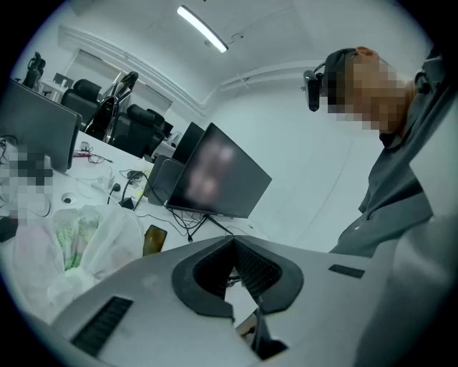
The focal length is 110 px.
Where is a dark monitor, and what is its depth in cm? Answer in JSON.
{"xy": [219, 172], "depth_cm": 46.4}
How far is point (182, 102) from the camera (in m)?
2.426
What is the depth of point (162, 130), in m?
1.246
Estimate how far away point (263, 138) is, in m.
1.419
